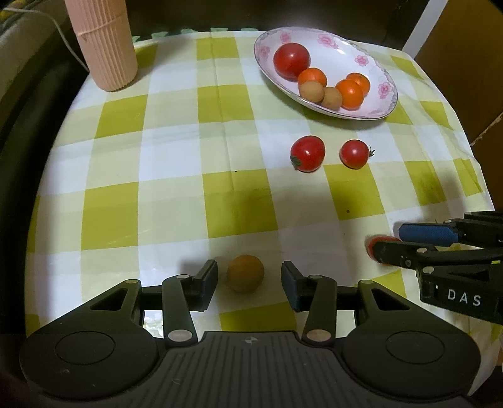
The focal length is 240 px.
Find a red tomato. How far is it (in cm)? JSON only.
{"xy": [308, 150], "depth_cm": 18.9}
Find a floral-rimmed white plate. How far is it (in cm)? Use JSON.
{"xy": [338, 57], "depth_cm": 26.4}
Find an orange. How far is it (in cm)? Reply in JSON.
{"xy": [350, 89], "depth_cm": 21.1}
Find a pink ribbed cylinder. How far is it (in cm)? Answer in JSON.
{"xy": [112, 48], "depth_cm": 16.3}
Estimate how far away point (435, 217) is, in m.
0.21
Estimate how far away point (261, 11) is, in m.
0.26
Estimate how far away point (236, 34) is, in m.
0.27
